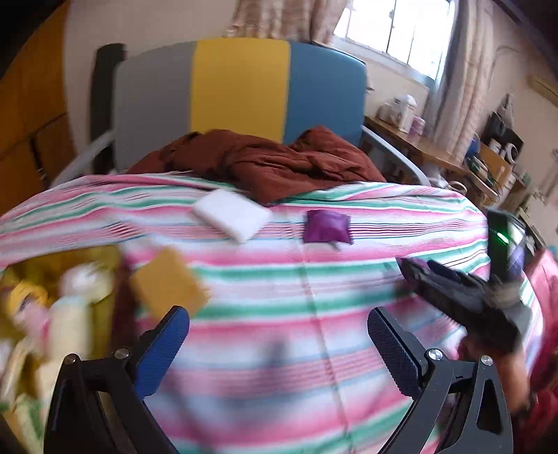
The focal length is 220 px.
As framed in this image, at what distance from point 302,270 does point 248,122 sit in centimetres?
73.8

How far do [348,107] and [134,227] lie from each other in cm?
94.5

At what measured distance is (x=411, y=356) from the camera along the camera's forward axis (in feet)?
0.207

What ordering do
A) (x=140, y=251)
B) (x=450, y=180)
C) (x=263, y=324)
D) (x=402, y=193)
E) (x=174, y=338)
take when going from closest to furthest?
(x=174, y=338) → (x=263, y=324) → (x=140, y=251) → (x=402, y=193) → (x=450, y=180)

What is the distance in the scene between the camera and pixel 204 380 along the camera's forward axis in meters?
0.144

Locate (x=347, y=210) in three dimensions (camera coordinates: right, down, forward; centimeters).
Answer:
(11.6, -5.6, 34.1)

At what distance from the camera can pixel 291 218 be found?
0.996ft

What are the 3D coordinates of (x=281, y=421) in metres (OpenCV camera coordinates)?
(0.003, 0.140, 0.127)

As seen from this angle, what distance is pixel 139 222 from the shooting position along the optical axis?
255 millimetres

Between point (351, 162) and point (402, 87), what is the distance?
1256mm

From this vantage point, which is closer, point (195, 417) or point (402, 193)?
point (195, 417)

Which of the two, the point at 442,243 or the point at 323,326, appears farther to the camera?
the point at 442,243

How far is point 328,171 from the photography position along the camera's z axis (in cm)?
35.6

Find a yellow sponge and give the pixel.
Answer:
(168,282)

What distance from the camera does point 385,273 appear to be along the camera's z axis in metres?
0.257

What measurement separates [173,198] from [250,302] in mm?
212

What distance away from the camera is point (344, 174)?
37.4cm

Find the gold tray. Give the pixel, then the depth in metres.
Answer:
(108, 255), 0.172 metres

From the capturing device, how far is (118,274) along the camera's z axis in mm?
195
